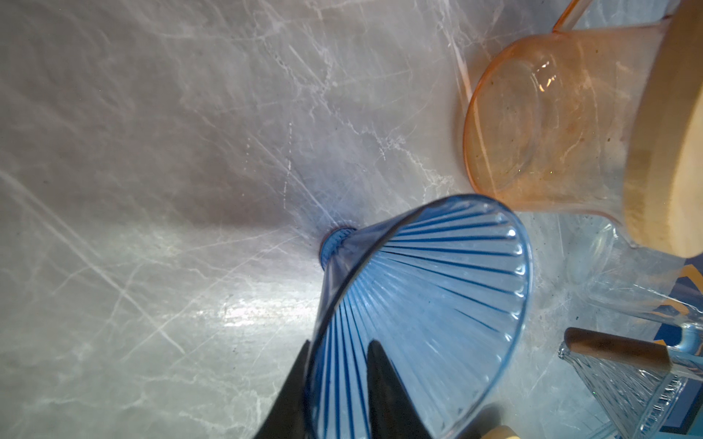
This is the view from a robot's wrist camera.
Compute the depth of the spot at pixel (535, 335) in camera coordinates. ~11.2 inches
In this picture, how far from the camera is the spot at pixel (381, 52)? ~5.1 inches
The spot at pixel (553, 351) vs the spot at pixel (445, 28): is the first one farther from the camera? yes
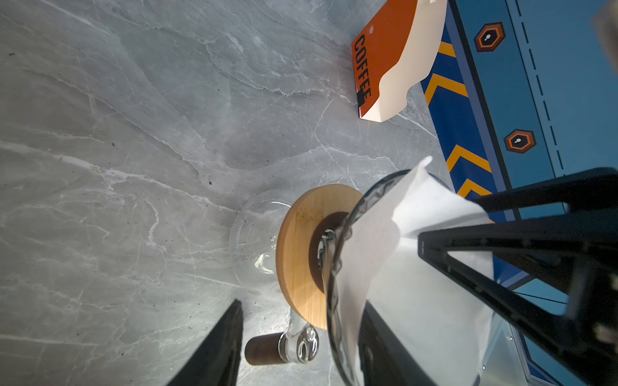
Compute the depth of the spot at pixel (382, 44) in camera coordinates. ~12.2 inches
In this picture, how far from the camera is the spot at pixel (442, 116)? ~20.5 inches
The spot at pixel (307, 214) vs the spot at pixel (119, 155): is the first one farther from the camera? no
